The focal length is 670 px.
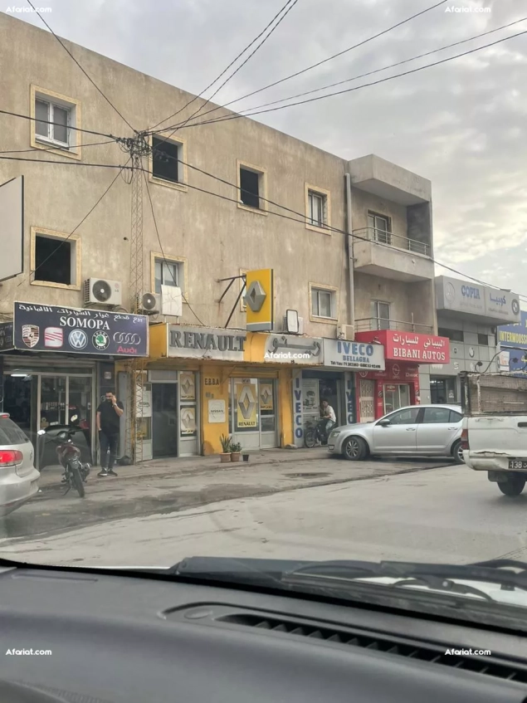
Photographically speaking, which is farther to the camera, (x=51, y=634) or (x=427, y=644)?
(x=51, y=634)

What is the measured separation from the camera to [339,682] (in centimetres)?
183

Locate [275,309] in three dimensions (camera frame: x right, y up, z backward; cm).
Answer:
(35, 128, -2034)

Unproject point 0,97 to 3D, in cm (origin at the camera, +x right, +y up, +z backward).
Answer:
(-564, 544, -1437)

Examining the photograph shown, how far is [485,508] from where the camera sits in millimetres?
7926

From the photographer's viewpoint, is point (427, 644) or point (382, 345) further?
point (382, 345)

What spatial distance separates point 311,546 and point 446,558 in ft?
3.99

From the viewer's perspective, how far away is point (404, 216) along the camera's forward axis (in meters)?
26.8

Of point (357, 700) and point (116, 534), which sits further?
point (116, 534)

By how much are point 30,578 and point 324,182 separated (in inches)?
822

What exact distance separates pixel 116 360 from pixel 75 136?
5374mm

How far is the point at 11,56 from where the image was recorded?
1458 cm

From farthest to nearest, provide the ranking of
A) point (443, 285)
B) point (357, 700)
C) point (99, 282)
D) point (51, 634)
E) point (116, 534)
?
point (443, 285)
point (99, 282)
point (116, 534)
point (51, 634)
point (357, 700)

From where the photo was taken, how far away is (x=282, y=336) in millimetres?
18797

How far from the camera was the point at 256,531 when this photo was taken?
707cm

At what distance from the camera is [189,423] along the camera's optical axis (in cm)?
1839

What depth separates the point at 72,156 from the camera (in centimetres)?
1560

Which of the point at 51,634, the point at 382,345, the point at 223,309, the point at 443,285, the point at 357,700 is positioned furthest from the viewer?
the point at 443,285

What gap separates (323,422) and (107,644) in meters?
19.0

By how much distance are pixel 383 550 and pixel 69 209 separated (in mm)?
12415

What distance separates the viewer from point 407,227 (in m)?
26.9

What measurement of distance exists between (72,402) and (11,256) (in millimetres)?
4074

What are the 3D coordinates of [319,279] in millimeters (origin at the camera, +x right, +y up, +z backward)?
(1835, 2383, -22125)
